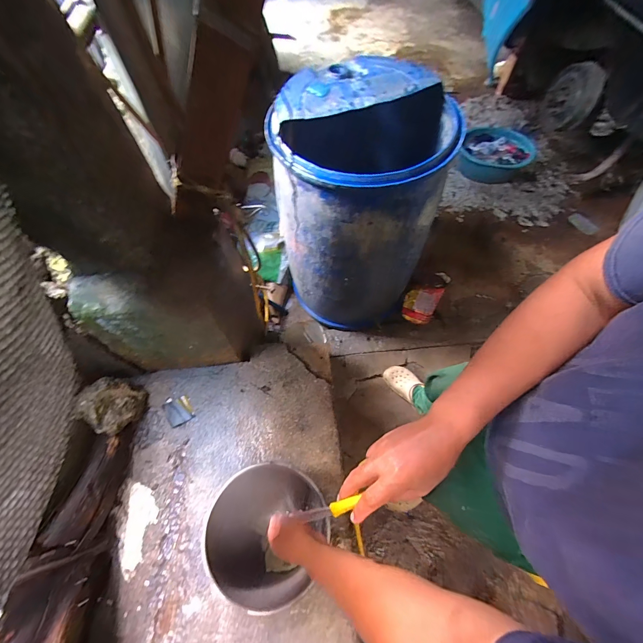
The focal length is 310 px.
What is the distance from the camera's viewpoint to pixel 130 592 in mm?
719

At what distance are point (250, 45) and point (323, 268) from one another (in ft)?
2.37

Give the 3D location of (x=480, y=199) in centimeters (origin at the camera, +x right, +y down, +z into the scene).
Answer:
(100.3, -76.9, 196.3)

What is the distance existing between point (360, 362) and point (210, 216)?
37.39 inches

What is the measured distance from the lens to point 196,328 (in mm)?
740

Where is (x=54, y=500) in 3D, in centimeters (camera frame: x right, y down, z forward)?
(-58.4, 39.1, 68.2)

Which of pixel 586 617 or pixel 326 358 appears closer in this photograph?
pixel 586 617

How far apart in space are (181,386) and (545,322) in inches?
34.74

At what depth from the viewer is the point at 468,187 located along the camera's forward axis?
2038 millimetres

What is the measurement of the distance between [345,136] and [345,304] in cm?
59.8

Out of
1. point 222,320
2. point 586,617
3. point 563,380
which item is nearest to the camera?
point 586,617

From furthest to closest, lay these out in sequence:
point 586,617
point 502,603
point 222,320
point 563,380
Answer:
point 502,603
point 222,320
point 563,380
point 586,617

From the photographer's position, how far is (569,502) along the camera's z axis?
0.29 metres

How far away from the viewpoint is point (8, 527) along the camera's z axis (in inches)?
14.13

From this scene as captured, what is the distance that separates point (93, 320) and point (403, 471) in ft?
2.20

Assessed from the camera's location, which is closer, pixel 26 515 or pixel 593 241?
pixel 26 515

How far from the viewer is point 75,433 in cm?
74.0

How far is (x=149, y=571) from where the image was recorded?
2.417 feet

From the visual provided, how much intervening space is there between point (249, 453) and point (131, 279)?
51.6 centimetres

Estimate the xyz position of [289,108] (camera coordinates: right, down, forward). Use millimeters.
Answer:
(-88, -581, 853)

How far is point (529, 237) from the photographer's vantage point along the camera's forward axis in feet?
5.97

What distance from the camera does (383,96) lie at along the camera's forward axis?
890 mm
